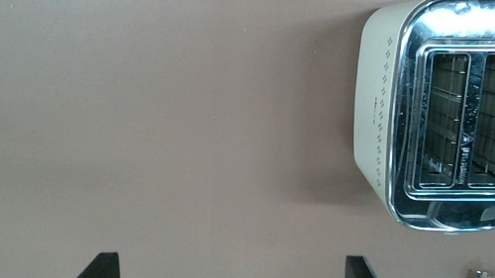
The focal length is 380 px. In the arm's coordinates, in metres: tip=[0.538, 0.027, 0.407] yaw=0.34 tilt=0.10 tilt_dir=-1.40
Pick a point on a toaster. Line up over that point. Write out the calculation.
Toaster: pixel (454, 65)
Where the gripper would land: (255, 106)
Gap right in the image ≈ 0.210 m
Gap up in the image ≈ 0.068 m
Image right, in the arm's axes = (cos(yaw), sin(yaw)) = (cos(0.34), sin(0.34)) = (0.943, 0.333)
Image up, in the arm's axes = (-sin(yaw), cos(yaw)) = (-0.333, 0.943)
Move = gap right × image right + gap up × image up = 0.210 × (0.943, 0.333) + 0.068 × (-0.333, 0.943) = (0.175, 0.134) m
New position = tip + move = (0.538, 0.027) + (0.175, 0.134) = (0.713, 0.161) m
Length of the move = √(0.175² + 0.134²) = 0.220 m
Lined up to begin with (within 0.02 m)? 0.220 ≥ 0.02, so no
